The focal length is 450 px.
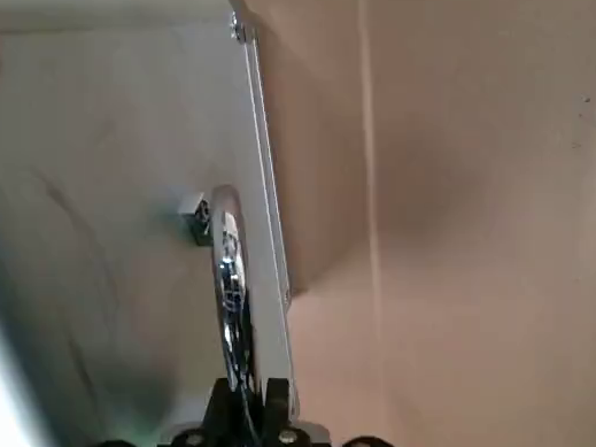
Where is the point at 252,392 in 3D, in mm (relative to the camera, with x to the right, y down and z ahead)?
(-14, 53, 136)

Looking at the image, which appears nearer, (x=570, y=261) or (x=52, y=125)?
(x=52, y=125)

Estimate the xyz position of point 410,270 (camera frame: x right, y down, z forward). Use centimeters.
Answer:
(9.2, 3.9, 36.9)

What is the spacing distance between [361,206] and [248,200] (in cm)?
10.8

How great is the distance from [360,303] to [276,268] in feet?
0.32

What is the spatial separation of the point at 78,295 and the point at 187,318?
2.62 inches

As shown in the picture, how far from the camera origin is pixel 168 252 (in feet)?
0.56

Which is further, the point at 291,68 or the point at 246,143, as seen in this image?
the point at 291,68

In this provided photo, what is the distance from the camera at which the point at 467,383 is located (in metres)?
0.40

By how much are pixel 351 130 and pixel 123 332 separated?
0.780 ft

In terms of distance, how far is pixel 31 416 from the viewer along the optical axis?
0.11 m

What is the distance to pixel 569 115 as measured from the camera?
0.29m

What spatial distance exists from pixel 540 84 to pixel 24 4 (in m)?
0.29

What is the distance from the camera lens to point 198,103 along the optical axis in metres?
0.21

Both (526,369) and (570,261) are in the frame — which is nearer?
(570,261)

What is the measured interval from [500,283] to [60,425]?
327mm

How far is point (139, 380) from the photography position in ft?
0.48

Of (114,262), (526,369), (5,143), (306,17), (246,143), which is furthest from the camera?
(526,369)

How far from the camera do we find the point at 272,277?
0.33 meters

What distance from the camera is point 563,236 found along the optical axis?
0.33 metres

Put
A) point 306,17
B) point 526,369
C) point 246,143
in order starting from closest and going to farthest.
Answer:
1. point 246,143
2. point 306,17
3. point 526,369

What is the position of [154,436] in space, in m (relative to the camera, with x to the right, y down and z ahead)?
(-0.051, 0.076, 0.153)

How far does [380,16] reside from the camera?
29.5 centimetres
